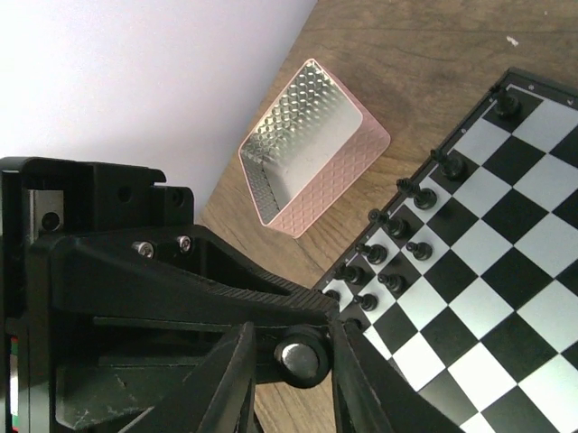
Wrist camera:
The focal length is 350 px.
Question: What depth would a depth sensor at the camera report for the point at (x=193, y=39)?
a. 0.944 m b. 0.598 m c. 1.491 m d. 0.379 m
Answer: b. 0.598 m

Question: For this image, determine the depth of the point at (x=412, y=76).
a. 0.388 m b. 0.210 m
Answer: a. 0.388 m

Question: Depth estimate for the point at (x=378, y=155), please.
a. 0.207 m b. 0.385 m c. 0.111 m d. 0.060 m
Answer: b. 0.385 m

